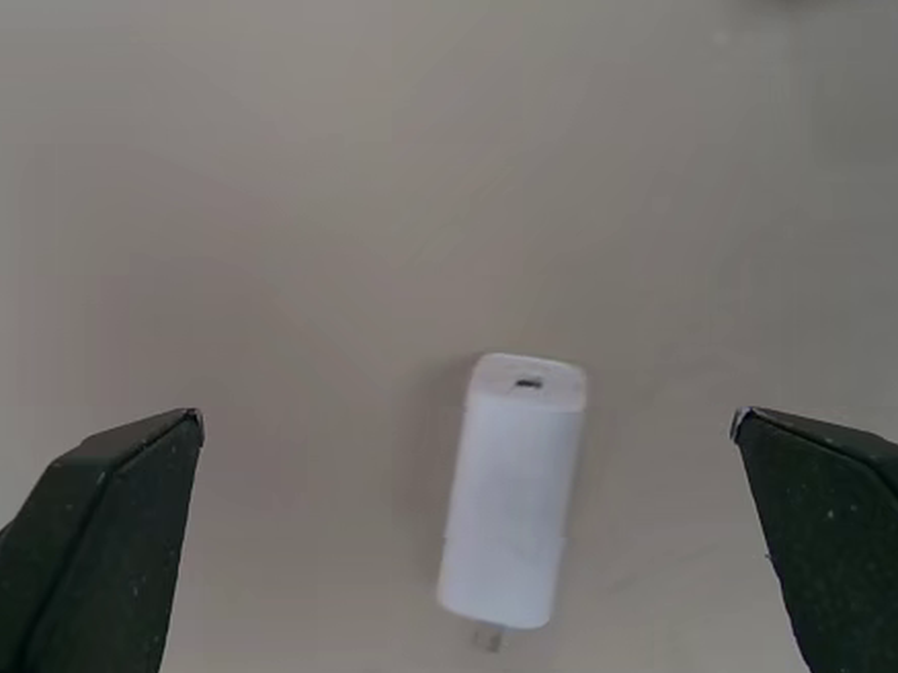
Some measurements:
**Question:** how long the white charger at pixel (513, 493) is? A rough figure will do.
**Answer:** 50 millimetres, roughly.

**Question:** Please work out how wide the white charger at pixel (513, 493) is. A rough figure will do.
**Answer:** Just about 20 millimetres.

